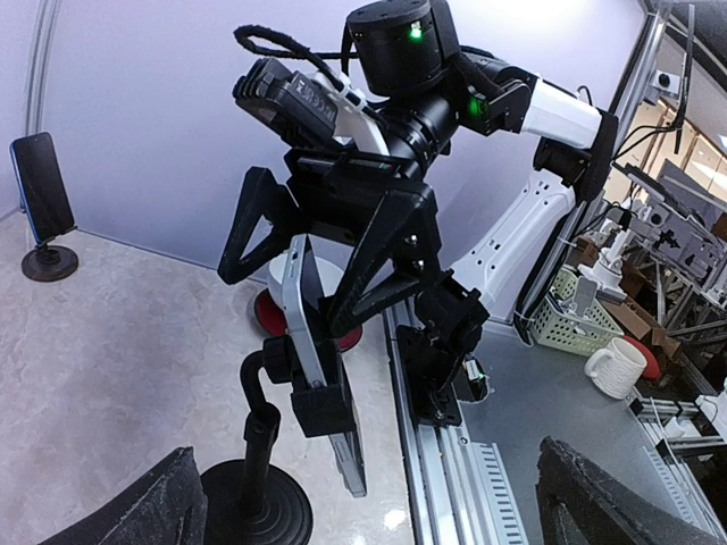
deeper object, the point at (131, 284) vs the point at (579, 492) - the point at (131, 284)
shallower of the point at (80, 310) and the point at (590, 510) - the point at (590, 510)
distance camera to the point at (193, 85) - 21.5 inches
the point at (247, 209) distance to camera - 9.9 inches
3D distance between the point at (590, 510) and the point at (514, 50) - 25.9 inches
